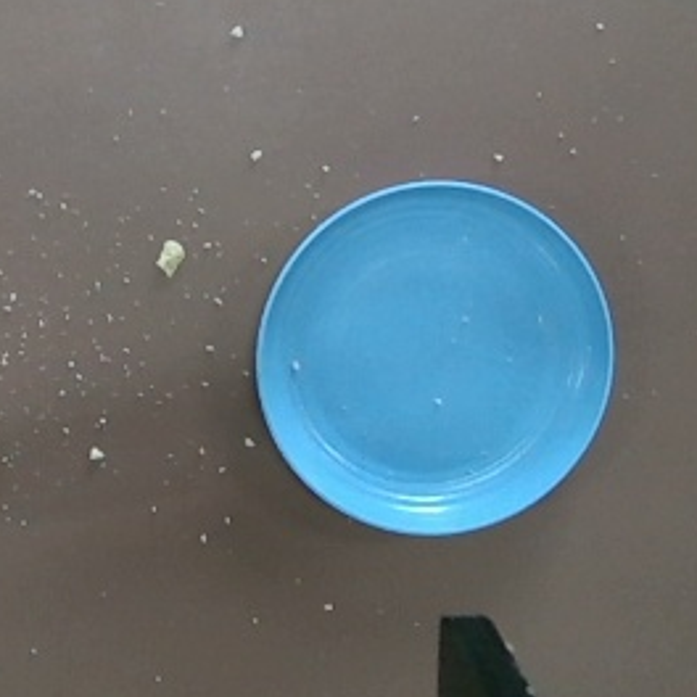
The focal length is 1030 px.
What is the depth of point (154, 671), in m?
0.603
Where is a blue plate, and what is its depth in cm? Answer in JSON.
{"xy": [436, 344], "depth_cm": 57.9}
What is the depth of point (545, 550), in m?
0.596
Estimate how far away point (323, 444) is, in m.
0.582
